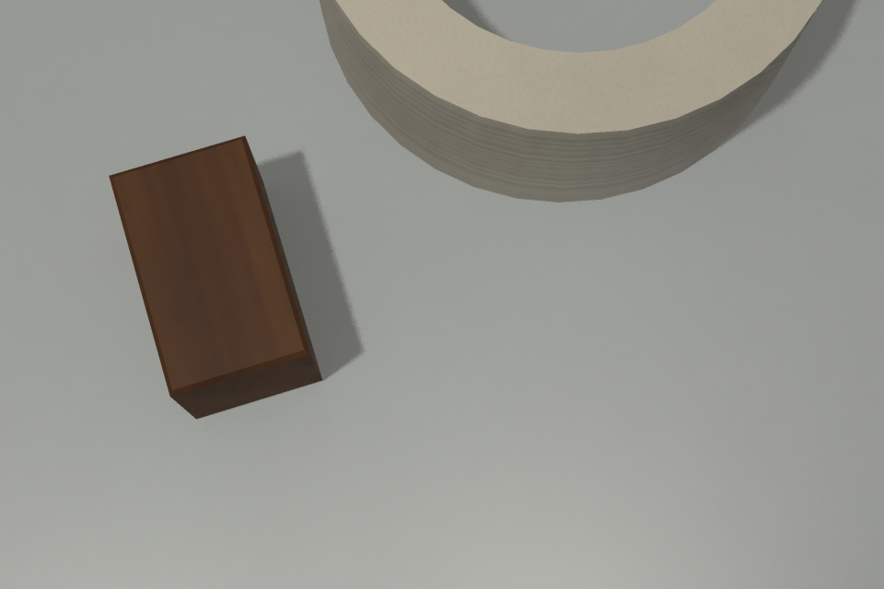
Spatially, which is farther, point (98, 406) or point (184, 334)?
point (98, 406)

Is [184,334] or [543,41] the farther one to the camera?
[543,41]

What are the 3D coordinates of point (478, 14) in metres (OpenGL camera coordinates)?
(0.008, 0.063, -0.348)

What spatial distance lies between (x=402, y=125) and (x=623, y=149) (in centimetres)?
5.0

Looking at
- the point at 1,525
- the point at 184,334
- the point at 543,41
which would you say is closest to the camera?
the point at 184,334

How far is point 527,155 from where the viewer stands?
308 mm

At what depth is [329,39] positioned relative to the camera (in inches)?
13.52

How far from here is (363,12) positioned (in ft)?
0.974

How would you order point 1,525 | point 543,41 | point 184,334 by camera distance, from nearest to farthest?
point 184,334 < point 1,525 < point 543,41

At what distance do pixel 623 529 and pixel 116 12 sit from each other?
160 millimetres

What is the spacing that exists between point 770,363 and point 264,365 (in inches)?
4.32

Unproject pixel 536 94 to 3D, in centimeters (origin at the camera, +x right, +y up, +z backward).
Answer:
(1.8, 3.8, -29.3)

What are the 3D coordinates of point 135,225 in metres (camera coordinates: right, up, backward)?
(-0.060, 0.014, -0.302)

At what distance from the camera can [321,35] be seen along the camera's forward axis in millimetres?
347

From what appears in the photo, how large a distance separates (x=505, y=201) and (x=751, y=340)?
6.1 centimetres

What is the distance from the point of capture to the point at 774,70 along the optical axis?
12.22 inches

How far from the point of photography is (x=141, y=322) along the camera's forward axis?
0.333 m

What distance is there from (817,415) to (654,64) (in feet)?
0.285

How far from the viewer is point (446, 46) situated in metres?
0.295

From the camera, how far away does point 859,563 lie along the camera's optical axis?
1.057 ft

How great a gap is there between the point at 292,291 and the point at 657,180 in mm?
86

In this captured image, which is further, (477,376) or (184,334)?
(477,376)

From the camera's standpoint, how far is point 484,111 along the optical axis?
0.293m
